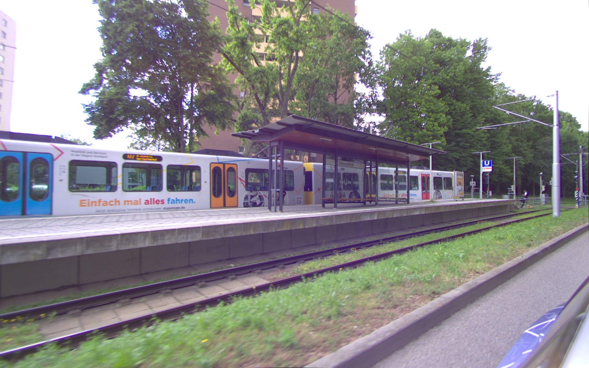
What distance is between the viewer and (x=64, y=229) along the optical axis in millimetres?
6967

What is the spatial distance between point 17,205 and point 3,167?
2.76m

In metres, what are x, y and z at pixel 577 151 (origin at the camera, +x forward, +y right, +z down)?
(52.06, 49.03, -4.80)

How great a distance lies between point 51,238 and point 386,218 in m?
12.4

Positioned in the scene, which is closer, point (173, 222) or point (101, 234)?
point (101, 234)

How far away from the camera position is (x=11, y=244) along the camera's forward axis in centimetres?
522

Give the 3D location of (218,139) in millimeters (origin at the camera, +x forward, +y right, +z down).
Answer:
(45215, -10678, -5915)

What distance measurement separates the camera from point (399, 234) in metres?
12.3

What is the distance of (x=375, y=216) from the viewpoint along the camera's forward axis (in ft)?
40.9

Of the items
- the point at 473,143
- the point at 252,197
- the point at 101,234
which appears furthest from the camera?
the point at 473,143

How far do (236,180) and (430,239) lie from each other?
29.6 ft

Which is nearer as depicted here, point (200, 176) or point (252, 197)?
point (200, 176)

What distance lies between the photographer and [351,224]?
41.0 feet

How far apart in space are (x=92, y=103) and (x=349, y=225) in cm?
1620

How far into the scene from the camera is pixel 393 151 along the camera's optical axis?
52.7 ft

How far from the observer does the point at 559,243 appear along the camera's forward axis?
722cm

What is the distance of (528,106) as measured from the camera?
52167 mm

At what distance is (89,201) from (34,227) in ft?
11.9

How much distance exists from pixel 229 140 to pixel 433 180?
2937 centimetres

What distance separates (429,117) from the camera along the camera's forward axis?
34121mm

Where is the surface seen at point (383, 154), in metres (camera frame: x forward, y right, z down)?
(16.79, 5.09, -1.39)

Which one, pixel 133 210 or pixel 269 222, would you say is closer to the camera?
pixel 269 222

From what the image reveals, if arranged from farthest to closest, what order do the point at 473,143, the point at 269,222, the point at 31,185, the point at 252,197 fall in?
the point at 473,143
the point at 252,197
the point at 31,185
the point at 269,222
